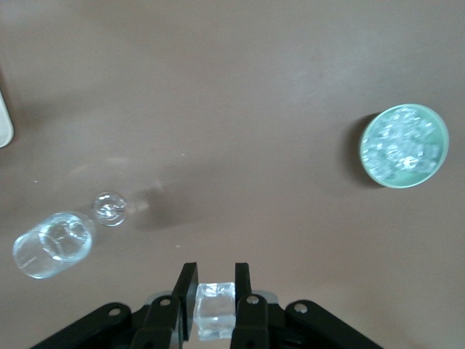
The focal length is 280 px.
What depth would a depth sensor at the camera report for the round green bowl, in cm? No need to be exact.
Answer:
47 cm
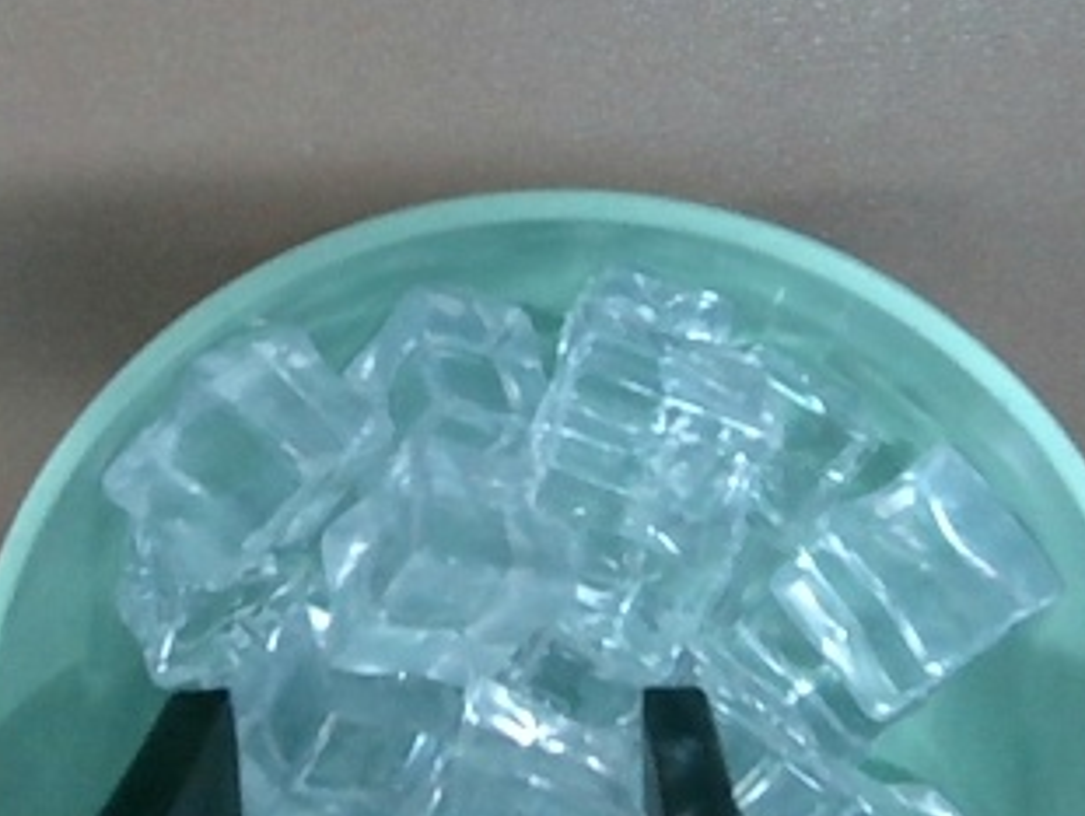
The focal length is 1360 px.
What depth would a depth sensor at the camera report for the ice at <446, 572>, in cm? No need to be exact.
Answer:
16 cm
